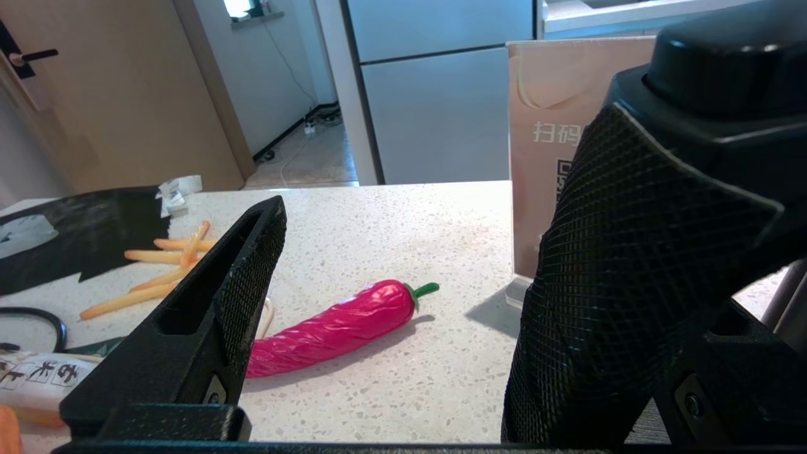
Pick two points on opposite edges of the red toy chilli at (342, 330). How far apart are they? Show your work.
Actual size ≈ 2.9 cm
Opposite edges: (331, 307), (351, 350)
Size in the image = √((351 - 331)² + (350 - 307)²) = 47 px
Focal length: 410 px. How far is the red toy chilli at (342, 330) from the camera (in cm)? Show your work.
Depth = focal length · actual size / size in the image = 410 · 2.9 / 47 = 25.3 cm
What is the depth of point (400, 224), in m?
0.392
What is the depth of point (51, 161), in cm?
162.5
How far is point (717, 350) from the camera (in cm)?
7.1
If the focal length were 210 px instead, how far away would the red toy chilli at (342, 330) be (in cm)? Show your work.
Depth = focal length · actual size / size in the image = 210 · 2.9 / 47 = 13.0 cm
